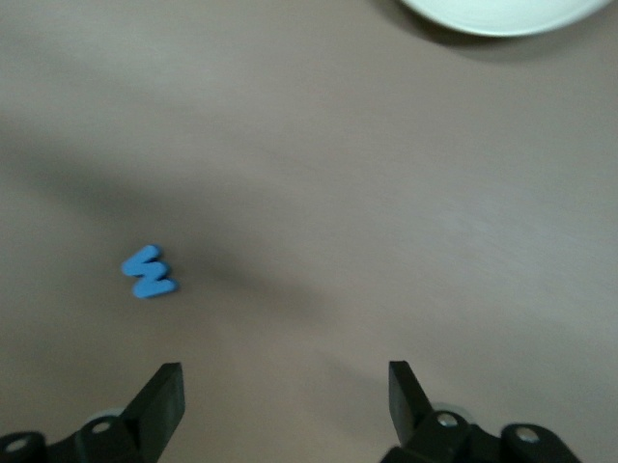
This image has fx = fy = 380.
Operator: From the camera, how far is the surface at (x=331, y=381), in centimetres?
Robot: 29.3 cm
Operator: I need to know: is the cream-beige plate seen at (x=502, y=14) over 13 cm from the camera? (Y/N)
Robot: Y
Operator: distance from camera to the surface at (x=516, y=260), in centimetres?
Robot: 28.0 cm
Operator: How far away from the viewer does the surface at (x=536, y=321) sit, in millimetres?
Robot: 281 mm
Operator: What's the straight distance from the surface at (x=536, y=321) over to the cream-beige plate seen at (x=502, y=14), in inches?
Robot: 8.8 in
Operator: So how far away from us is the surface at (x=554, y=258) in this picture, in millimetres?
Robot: 278 mm
